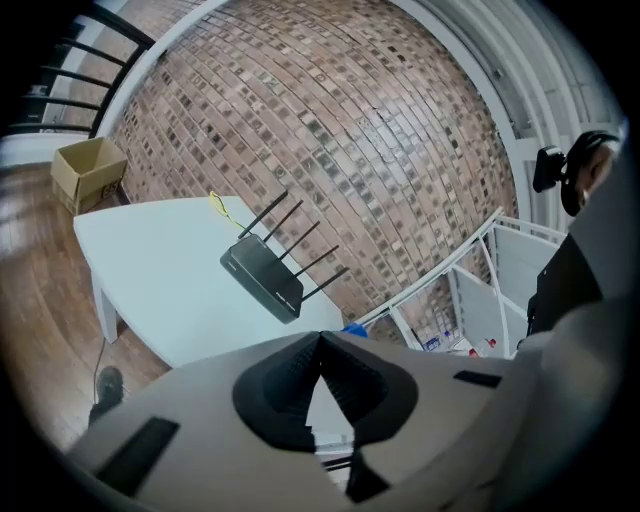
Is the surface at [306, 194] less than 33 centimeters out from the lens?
Nope.

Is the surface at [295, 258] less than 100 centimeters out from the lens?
Yep.

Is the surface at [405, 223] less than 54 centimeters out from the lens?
Nope.

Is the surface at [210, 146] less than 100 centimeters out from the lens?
Yep.

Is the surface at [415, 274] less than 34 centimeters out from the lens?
Nope.

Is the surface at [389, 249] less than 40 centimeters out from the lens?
Nope.

